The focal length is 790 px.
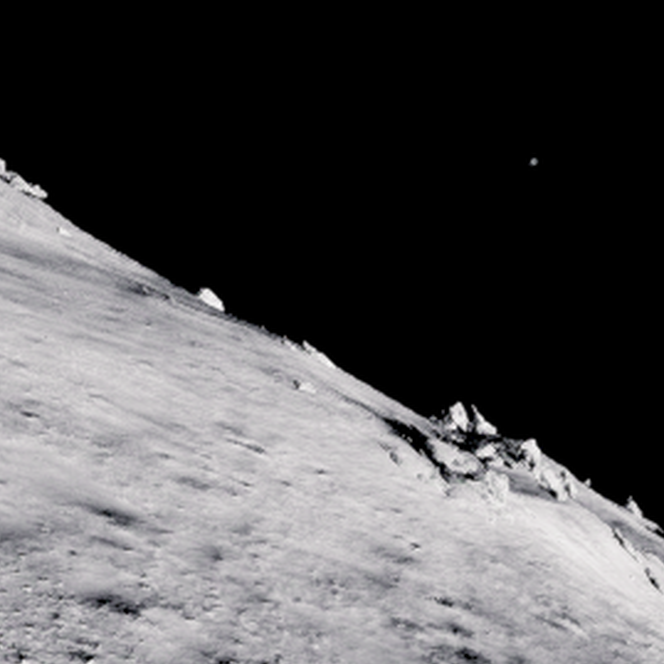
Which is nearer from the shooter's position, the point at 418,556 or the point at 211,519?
the point at 211,519

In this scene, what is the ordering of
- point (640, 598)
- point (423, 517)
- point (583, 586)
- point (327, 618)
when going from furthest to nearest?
point (640, 598), point (583, 586), point (423, 517), point (327, 618)

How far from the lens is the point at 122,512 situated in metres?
8.62

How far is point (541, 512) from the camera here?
20893 mm

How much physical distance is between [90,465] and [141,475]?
2.74ft

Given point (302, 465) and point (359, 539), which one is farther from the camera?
point (302, 465)

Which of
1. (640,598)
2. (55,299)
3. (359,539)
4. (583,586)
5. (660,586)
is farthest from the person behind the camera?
(660,586)

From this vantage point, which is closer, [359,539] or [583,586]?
[359,539]

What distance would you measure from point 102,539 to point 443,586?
21.4 feet

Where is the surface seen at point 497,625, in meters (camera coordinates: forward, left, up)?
(12.11, -2.39, -4.36)

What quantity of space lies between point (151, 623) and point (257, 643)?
117cm

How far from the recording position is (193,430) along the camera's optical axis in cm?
1290

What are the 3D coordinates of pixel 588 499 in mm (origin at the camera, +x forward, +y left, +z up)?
(46476, -14268, -9503)

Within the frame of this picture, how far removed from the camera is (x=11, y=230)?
23712 mm

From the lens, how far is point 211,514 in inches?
397

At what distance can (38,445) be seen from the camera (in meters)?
9.14

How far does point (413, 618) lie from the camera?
10413mm

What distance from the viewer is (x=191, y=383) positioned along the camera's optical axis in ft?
49.6

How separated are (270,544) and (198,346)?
8.70 metres

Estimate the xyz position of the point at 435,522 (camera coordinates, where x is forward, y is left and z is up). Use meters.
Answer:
(15.38, -1.90, -3.63)

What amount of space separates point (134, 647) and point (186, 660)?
0.47 m

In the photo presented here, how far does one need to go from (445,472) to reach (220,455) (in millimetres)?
7563

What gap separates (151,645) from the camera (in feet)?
20.5
